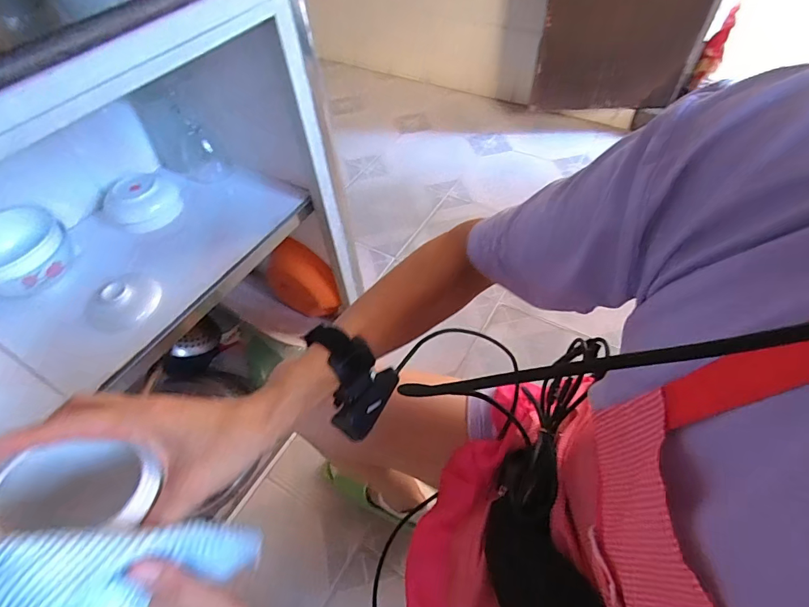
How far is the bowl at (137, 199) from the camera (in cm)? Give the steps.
Edges: (102, 204), (183, 204)
True span ≈ 13.2 cm
Span in the image = 183 − 102 = 81 px
Focal length ≈ 430 px
Depth = focal length × true span ÷ span in the image = 430 × 13.2 ÷ 81 = 70.1 cm
